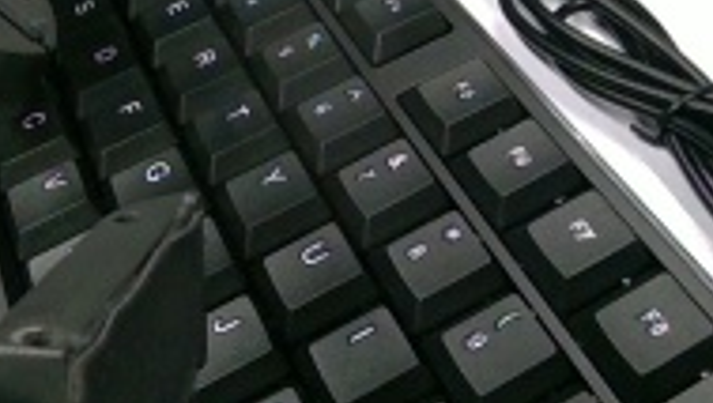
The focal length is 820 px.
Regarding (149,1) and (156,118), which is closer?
(156,118)

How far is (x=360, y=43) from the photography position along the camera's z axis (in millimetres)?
173

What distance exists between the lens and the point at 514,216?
0.467ft

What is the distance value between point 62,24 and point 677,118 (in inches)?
5.41

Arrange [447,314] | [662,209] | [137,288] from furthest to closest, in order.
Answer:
1. [662,209]
2. [447,314]
3. [137,288]

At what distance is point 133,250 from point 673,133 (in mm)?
119

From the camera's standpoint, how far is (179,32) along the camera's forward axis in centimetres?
18.2

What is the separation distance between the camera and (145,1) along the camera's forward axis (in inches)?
7.50

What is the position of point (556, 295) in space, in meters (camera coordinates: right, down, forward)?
(0.033, 0.015, 0.132)

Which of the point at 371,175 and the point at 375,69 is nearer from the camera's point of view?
the point at 371,175

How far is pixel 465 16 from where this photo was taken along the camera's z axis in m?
0.173

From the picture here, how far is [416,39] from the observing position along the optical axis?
0.171 metres

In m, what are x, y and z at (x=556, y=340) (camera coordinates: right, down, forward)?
(0.031, 0.022, 0.128)

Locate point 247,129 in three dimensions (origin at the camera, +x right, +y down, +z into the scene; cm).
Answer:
(-2.1, -1.4, 16.2)

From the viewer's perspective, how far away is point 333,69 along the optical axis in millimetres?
168

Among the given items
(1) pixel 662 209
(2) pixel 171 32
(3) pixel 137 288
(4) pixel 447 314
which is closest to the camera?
(3) pixel 137 288

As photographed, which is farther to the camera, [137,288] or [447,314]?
[447,314]

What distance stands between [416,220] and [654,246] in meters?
0.041

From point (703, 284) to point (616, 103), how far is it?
0.174 feet

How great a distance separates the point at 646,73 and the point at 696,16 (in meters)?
0.036

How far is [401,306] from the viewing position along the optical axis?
138 mm

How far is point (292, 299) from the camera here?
13.9cm

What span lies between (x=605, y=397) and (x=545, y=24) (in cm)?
9.1
